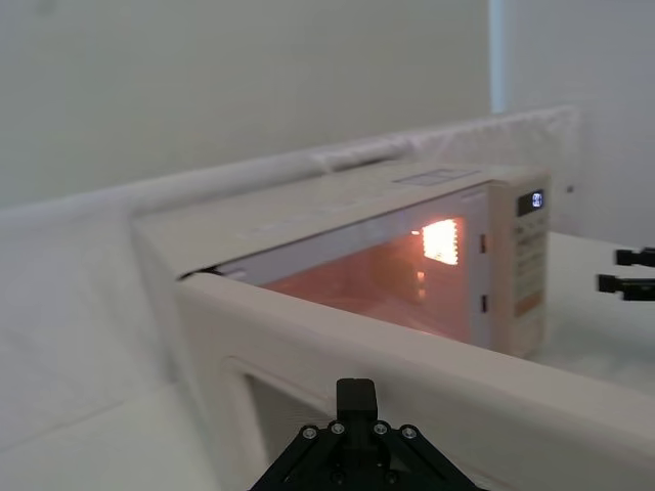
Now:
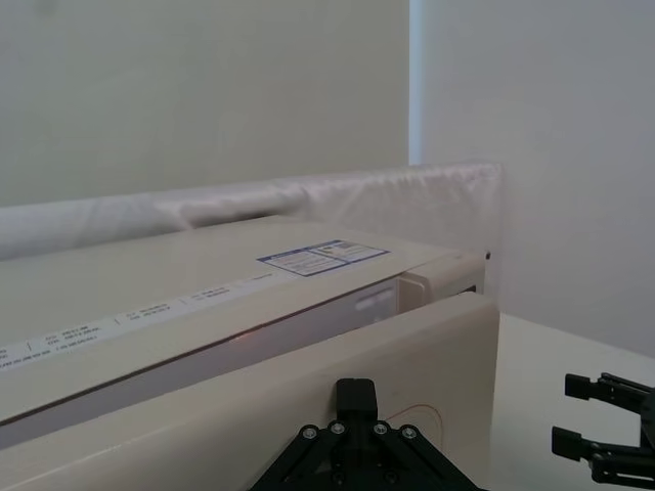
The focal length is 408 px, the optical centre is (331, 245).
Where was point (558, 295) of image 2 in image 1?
[642, 221]
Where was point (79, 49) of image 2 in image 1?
[247, 54]
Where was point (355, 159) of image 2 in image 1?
[443, 113]
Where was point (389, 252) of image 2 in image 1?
[480, 171]
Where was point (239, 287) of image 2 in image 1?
[390, 192]
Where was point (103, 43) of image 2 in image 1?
[261, 46]
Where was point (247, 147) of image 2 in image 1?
[358, 112]
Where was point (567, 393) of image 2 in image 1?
[616, 263]
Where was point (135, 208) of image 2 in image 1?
[298, 160]
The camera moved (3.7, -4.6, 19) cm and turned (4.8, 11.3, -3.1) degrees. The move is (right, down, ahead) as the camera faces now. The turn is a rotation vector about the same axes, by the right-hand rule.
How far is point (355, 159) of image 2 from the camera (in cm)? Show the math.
Match in image 1: (443, 113)
Lens distortion: small
With the camera's turn undone = (443, 113) rotated by (-4.8, -11.3, 3.1) degrees = (364, 157)
Shift in x = 364 − 355 = 9 px, too small to triangulate
Estimated depth ≈ 83.5 cm
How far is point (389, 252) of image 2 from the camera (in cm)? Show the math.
Match in image 1: (480, 171)
Lens distortion: small
With the camera's turn undone = (480, 171) rotated by (-4.8, -11.3, 3.1) degrees = (395, 214)
Shift in y = 214 − 252 = -38 px
Pixels from centre = 214 − 245 = -31 px
Depth = (focal length × move down − pixels from centre × move ahead) ÷ shift = (408 × (-4.6) − (-31) × 19) ÷ (-38) = (-1876.8 − (-589)) ÷ (-38) = -1287.8 ÷ (-38) = 33.9 cm
